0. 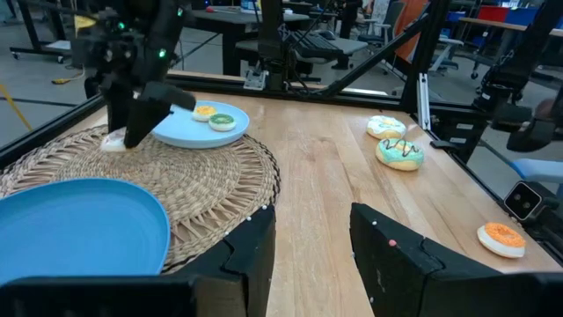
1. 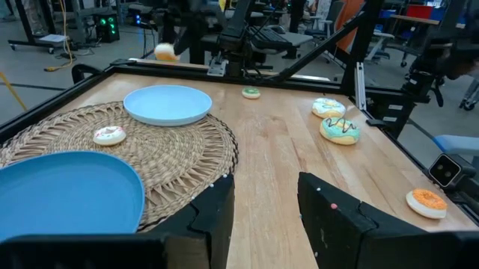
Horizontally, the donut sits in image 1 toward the right.
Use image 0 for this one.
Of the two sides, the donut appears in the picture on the right.
